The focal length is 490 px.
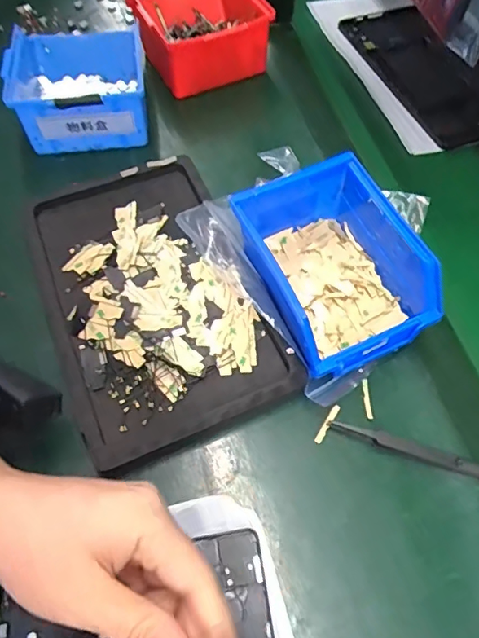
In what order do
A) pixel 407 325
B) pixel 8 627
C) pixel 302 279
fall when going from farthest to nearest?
pixel 302 279
pixel 407 325
pixel 8 627

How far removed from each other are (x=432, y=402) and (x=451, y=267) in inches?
4.90

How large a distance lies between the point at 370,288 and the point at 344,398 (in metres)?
0.09

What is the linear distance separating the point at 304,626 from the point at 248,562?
0.05m

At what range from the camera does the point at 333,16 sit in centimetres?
67.8

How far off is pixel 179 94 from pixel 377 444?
18.10 inches

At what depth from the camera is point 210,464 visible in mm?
338

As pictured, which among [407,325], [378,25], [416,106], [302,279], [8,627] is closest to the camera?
[8,627]

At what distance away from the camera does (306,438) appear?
348 mm

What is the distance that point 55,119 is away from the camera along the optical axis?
484 mm

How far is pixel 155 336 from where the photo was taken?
36.9cm

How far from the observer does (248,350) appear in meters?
0.37

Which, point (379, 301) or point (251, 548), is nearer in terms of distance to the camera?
point (251, 548)

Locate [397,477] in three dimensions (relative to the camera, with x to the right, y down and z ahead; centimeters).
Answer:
(10.8, 10.8, 33.5)

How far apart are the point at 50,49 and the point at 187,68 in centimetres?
19.3

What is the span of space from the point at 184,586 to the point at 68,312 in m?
0.25

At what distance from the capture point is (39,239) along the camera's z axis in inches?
17.21

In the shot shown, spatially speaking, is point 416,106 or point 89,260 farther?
point 416,106

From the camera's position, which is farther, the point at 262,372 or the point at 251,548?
the point at 262,372

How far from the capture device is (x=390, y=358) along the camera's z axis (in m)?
0.38

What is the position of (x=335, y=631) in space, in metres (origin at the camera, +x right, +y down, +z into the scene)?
(0.057, 0.186, 0.295)

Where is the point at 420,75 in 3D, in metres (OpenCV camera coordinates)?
(0.226, -0.304, 0.602)

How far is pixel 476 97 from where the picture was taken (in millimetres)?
607
